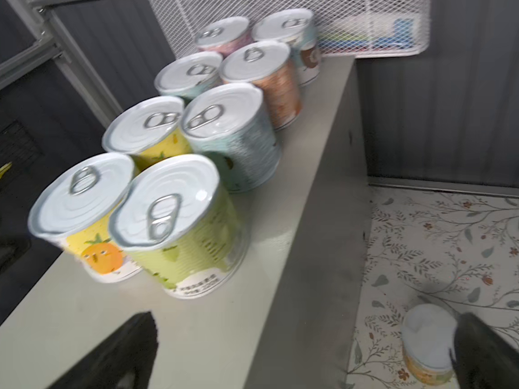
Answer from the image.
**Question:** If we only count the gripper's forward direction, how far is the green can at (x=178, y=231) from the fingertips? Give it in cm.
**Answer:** Close to 8.2 centimeters.

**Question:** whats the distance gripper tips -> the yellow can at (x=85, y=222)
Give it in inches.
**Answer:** It's 7.3 inches.

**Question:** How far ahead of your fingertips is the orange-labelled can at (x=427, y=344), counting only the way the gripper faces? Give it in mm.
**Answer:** Around 187 millimeters to go.

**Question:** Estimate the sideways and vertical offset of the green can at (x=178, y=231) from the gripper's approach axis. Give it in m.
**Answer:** In the tool frame, pointing the fingers straight at the green can at (x=178, y=231) calls for a shift of 0.073 meters to the left and 0.031 meters down.

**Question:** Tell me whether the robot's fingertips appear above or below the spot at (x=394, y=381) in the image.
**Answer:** The robot's fingertips appear above the spot at (x=394, y=381) in the image.

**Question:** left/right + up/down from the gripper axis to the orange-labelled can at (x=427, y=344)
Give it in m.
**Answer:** You'd move 0.163 meters to the right and 0.294 meters down.

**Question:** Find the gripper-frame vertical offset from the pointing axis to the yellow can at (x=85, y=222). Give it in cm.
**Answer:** The TCP, moving up or down in the tool frame to center on the yellow can at (x=85, y=222), needs to go 4.2 centimeters down.

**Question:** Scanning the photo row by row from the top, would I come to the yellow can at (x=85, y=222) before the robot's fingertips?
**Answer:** Yes.

